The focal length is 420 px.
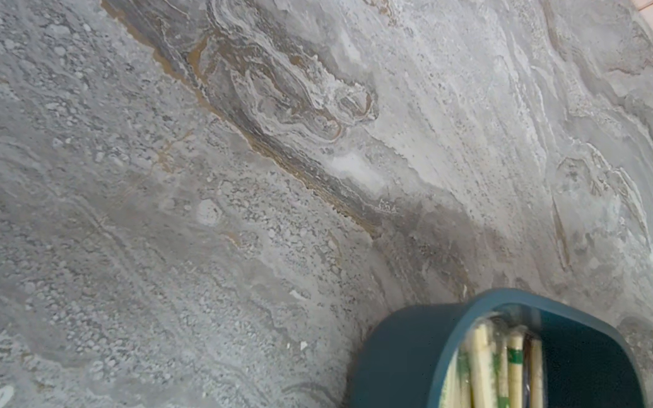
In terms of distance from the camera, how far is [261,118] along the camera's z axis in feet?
0.633

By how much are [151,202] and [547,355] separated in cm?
22.3

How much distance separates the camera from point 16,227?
0.469 ft

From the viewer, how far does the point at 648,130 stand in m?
0.406

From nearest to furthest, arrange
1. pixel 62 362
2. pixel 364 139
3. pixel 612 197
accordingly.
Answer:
1. pixel 62 362
2. pixel 364 139
3. pixel 612 197

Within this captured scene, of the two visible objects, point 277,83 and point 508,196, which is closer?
point 277,83

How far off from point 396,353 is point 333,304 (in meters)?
0.041

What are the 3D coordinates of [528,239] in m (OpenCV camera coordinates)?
(0.138, 0.023, 0.286)

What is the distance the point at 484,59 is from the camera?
11.10 inches

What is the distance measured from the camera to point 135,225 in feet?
0.531

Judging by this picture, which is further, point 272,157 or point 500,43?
point 500,43

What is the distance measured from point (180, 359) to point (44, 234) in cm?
6.4

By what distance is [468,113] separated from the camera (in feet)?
0.880

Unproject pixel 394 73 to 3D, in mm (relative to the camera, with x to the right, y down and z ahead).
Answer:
(39, -69, 239)

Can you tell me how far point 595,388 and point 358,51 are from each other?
0.211 meters

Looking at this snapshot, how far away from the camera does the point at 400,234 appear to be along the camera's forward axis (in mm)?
228

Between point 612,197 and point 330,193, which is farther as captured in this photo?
point 612,197

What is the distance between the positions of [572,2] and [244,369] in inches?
14.89

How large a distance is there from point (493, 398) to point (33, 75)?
239mm

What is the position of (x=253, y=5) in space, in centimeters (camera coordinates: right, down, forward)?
(-3.4, -8.7, 19.7)

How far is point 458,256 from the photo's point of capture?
0.249 metres

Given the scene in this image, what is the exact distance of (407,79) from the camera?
0.243 meters

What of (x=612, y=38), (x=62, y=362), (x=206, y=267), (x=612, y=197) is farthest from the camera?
(x=612, y=38)
